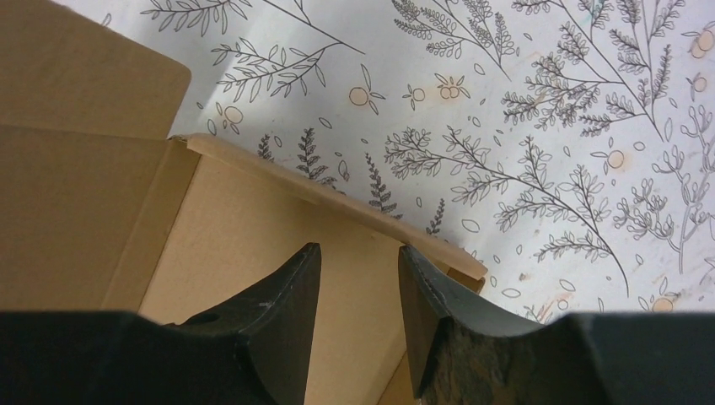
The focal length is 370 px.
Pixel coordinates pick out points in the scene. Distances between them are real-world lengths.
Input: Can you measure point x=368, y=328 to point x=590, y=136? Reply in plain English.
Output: About 14.8 centimetres.
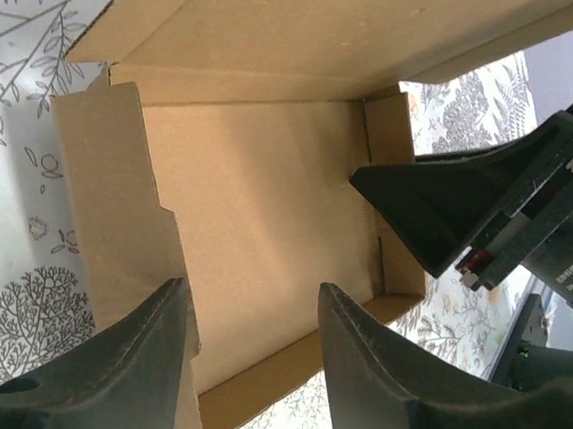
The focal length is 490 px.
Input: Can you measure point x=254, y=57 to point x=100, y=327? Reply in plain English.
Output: About 11.3 centimetres.
